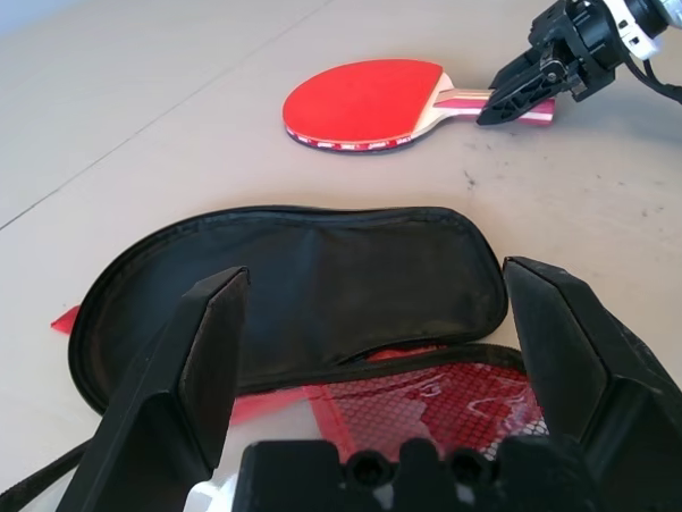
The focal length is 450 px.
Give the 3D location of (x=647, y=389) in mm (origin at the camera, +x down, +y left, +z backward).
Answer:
(22, -50, -72)

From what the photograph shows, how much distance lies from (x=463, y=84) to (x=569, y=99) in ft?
0.340

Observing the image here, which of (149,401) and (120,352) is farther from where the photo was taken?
(120,352)

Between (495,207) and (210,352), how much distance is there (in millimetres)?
282

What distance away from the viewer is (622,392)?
75mm

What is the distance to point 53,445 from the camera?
0.237m

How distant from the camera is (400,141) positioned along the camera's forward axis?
1.280 ft

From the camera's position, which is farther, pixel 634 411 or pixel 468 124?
pixel 468 124

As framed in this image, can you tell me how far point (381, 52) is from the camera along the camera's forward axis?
0.548m

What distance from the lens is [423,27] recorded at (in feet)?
1.921

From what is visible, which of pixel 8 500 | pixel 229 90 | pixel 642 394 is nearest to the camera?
pixel 642 394

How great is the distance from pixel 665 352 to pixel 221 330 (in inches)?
9.57

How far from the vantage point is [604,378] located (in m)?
0.076

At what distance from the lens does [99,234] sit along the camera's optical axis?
362 mm

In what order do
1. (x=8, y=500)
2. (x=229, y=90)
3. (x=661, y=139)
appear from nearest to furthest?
1. (x=8, y=500)
2. (x=661, y=139)
3. (x=229, y=90)

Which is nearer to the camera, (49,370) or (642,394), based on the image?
(642,394)

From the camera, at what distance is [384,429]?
0.214 m

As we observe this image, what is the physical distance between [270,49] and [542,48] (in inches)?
14.65

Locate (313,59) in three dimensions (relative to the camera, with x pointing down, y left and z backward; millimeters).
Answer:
(-242, 34, -555)

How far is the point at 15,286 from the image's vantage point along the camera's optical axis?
0.329m

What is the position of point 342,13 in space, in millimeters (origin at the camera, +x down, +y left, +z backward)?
(-357, -2, -661)

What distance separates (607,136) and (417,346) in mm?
268

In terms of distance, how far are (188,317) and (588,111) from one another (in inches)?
16.79
